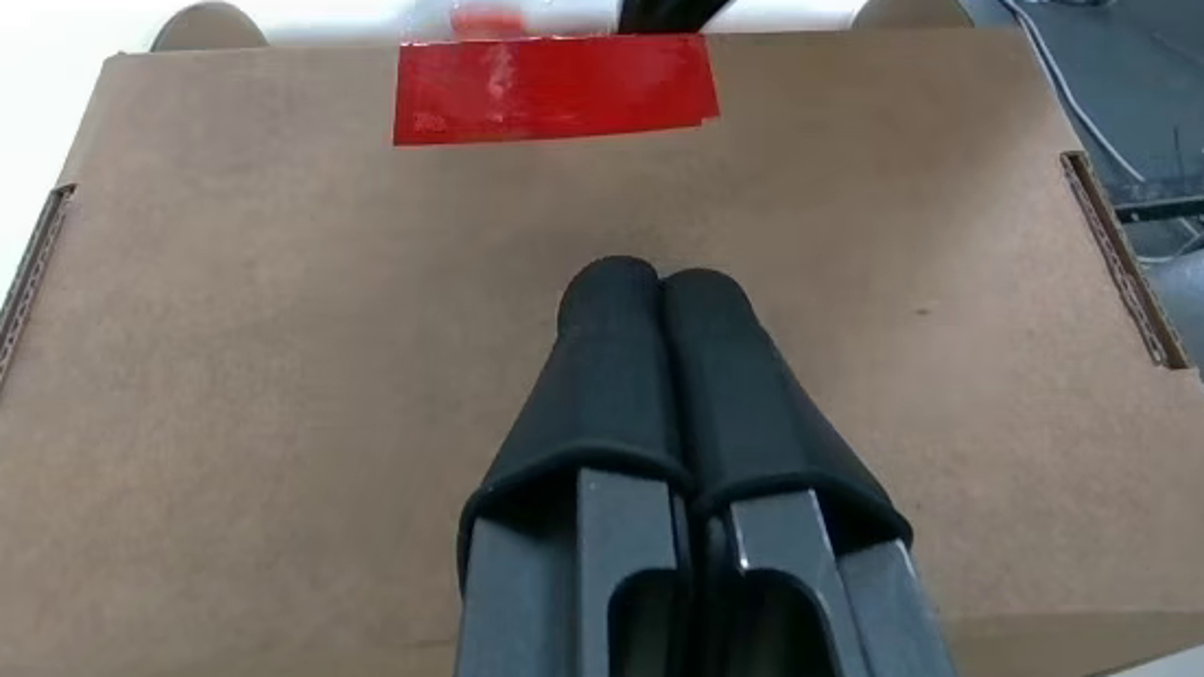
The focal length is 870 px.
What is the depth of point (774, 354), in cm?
9.1
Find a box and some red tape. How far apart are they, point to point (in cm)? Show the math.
Box: at (267, 352), depth: about 11.0 cm
Red tape: at (549, 86), depth: about 14.1 cm
Gap across the image: about 5.3 cm
Depth gap = 14.1 - 11.0 = 3.1 cm
Distance = sqrt(gap across the image^2 + depth gap^2) = sqrt(5.3^2 + 3.1^2) = 6.1 cm
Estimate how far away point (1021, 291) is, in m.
0.118
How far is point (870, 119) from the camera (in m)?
0.139
